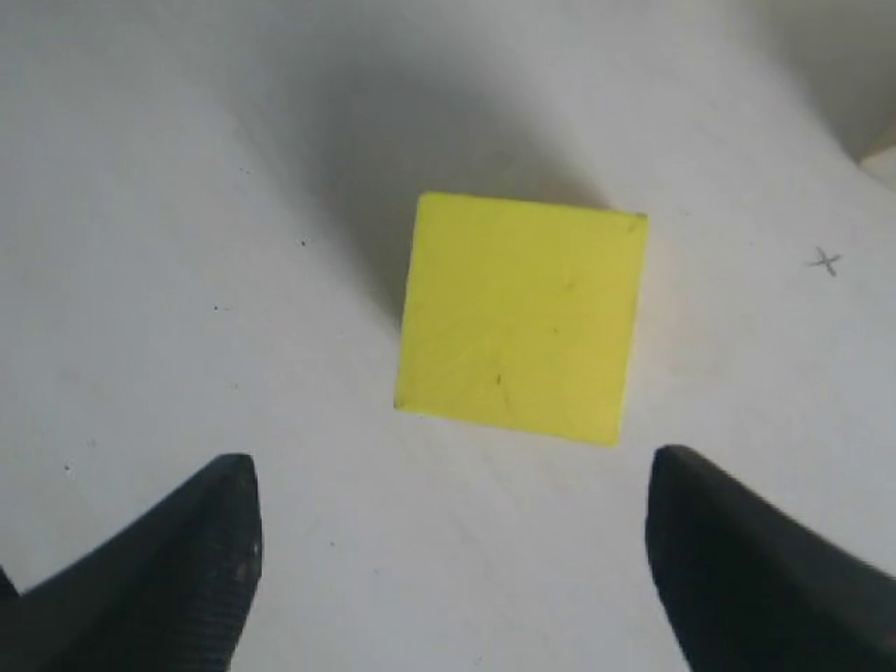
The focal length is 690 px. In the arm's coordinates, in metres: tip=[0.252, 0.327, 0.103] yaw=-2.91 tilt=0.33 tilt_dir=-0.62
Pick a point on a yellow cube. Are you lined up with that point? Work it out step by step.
Yellow cube: pixel (515, 317)
Spot straight below the gripper: (499, 417)
Gap right in the image ≈ 0.003 m
Gap up in the image ≈ 0.026 m
Image right, in the arm's axes = (cos(yaw), sin(yaw)) = (cos(-2.91), sin(-2.91)) = (-0.973, -0.230)
Image up, in the arm's axes = (-sin(yaw), cos(yaw)) = (0.230, -0.973)
Move = gap right × image right + gap up × image up = 0.003 × (-0.973, -0.230) + 0.026 × (0.230, -0.973) = (0.003, -0.026) m
Target = tip + move = (0.252, 0.327) + (0.003, -0.026) = (0.255, 0.301) m
Length of the move = √(0.003² + (-0.026)²) = 0.026 m
Lined up (within 0.02 m)? 0.026 ≥ 0.02, so no
